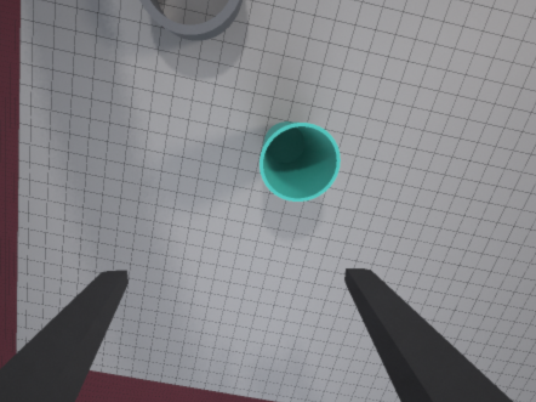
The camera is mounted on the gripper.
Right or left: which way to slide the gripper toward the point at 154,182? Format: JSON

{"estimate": "left"}

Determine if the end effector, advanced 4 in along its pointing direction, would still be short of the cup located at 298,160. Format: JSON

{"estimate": true}

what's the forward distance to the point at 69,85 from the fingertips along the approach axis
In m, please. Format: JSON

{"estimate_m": 0.279}

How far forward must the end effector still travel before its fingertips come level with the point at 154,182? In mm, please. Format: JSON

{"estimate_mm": 276}

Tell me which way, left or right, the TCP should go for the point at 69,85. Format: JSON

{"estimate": "left"}

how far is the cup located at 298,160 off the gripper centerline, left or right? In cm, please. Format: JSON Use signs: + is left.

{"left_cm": -6.7}

